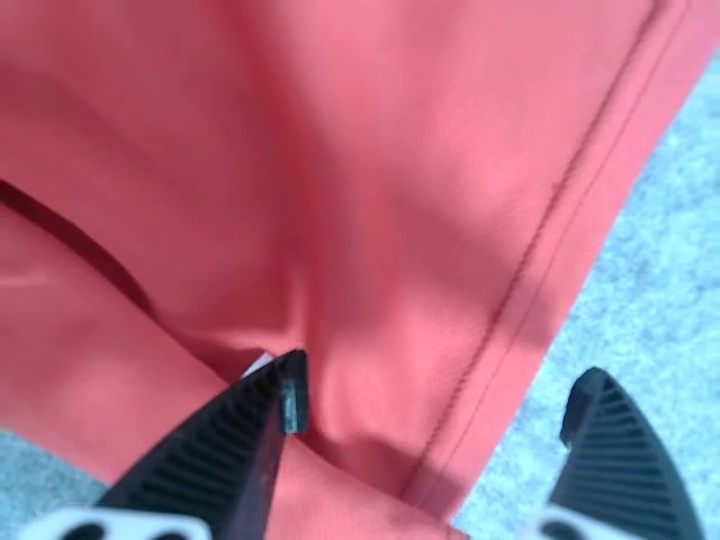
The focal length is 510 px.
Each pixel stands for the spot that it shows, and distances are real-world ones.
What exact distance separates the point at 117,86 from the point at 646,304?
0.144 metres

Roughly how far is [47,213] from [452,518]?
0.440ft

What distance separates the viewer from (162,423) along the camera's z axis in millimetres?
132

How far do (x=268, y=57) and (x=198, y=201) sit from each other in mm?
38

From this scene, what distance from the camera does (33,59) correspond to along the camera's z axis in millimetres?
119

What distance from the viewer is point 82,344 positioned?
12.9 cm

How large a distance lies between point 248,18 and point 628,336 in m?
0.125

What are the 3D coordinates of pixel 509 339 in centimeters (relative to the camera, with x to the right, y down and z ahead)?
(3.8, 1.8, 13.5)

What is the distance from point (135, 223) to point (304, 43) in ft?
0.196

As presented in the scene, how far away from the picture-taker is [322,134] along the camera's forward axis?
0.402 feet

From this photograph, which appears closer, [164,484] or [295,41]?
[164,484]

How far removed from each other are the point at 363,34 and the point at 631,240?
0.085 meters

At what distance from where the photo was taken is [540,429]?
0.463 ft

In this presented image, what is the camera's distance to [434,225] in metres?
0.129

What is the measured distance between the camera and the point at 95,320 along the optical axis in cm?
12.8

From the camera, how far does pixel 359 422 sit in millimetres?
138

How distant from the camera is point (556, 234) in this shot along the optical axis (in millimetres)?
130

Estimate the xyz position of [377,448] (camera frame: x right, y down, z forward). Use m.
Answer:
(0.003, 0.049, 0.139)

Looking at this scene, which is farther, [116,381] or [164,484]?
[116,381]

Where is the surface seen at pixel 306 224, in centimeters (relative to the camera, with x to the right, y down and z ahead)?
(-1.5, -1.2, 12.8)
